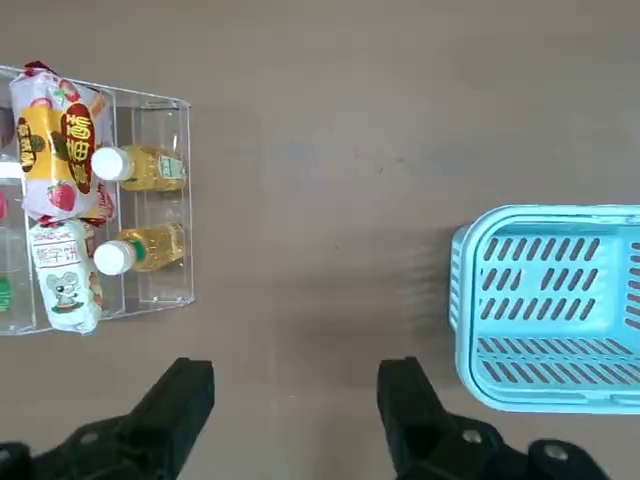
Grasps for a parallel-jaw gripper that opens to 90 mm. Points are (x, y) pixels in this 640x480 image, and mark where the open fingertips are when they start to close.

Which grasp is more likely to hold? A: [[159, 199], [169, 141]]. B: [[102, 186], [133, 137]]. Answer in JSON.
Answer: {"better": "B", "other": "misses"}

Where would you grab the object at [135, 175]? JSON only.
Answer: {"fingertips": [[96, 141], [147, 191]]}

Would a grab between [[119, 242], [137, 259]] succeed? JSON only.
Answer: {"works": false, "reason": "too_narrow"}

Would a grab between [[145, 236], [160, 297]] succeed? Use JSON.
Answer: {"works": false, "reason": "slips"}

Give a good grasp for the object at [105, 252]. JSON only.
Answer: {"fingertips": [[114, 224], [138, 284]]}

